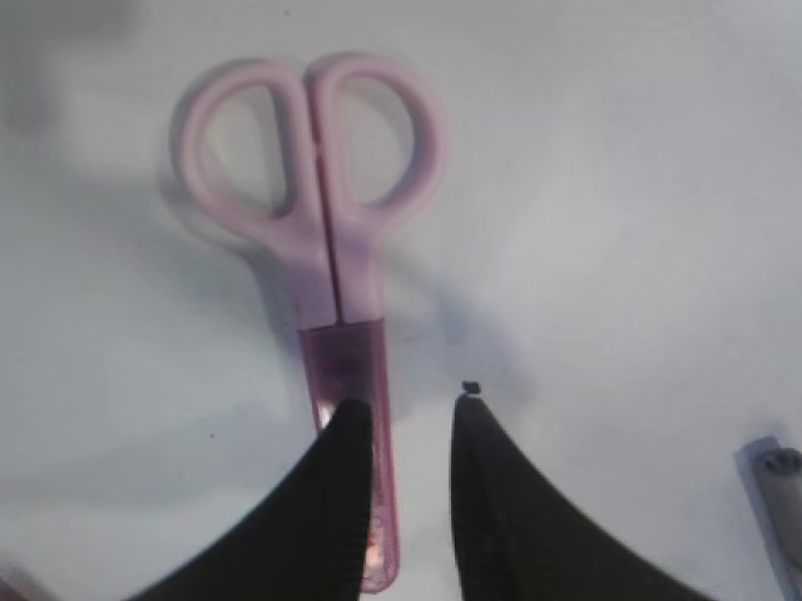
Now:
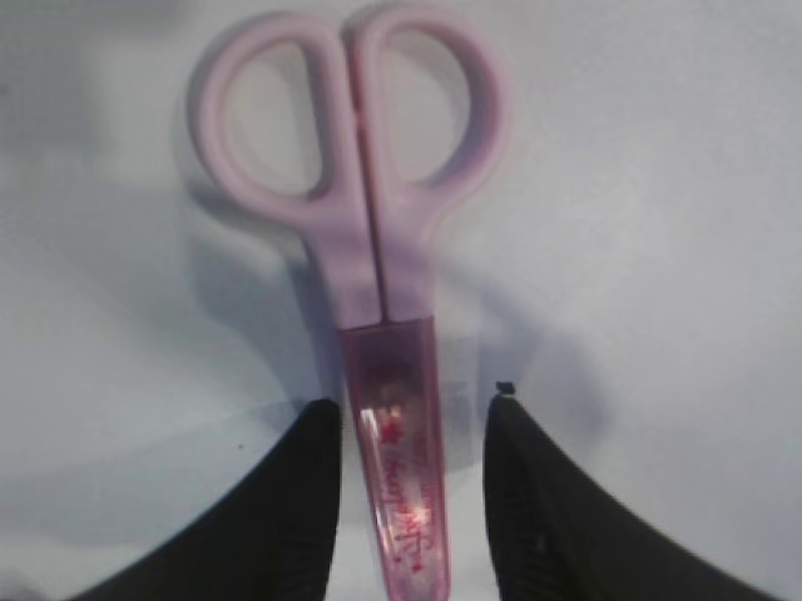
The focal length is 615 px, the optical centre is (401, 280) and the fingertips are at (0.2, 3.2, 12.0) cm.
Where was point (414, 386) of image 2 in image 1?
[365, 378]
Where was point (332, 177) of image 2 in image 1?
[295, 198]
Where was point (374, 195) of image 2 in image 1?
[330, 215]
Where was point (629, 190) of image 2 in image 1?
[554, 205]
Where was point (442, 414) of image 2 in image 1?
[390, 400]
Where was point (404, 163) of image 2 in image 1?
[356, 186]
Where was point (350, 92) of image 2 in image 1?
[310, 127]
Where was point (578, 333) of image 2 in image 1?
[508, 324]
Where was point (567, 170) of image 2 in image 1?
[498, 192]
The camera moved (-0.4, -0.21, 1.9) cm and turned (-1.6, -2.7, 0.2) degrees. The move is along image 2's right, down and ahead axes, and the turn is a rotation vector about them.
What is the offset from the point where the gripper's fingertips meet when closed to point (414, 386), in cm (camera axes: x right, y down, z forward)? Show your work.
Same point in image 1: (365, 378)
Lens distortion: small
With the camera's turn undone = (365, 378) rotated by (1.6, 2.7, -0.2) degrees = (394, 360)
Parallax in y = 360 - 386 = -26 px
Pixels from centre = 360 - 280 = 80 px
Depth = (focal length × move down - pixels from centre × move ahead) / parallax = (615 × (-0.21) - 80 × 1.9) / (-26) = (-129.15 - 152) / (-26) = -281.15 / (-26) = 10.8 cm
Right of the camera = (x - centre x) × depth / focal length = (414 - 401) × 10.8 / 615 = 0.2 cm
Down from the camera = (y - centre y) × depth / focal length = (386 - 280) × 10.8 / 615 = 1.9 cm
Offset = (right, down, depth) - fingertips = (0.2, 1.9, 10.8) - (0.2, 3.2, 12.0) = (0.0, -1.3, -1.2) cm
Between the fingers? maybe
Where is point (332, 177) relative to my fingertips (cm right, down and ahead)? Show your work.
Same point in image 1: (295, 198)
Lens distortion: small
With the camera's turn undone = (295, 198) rotated by (1.6, 2.7, -0.2) degrees = (324, 181)
Parallax in x = 324 - 332 = -8 px, too small to triangulate
Depth by eye ≈ 11.0 cm
Right of the camera = (x - centre x) × depth / focal length = (332 - 401) × 11.0 / 615 = -1.2 cm
Down from the camera = (y - centre y) × depth / focal length = (177 - 280) × 11.0 / 615 = -1.8 cm
Offset = (right, down, depth) - fingertips = (-1.2, -1.8, 11.0) - (0.2, 3.2, 12.0) = (-1.4, -5.0, -1.0) cm
Between the fingers? no
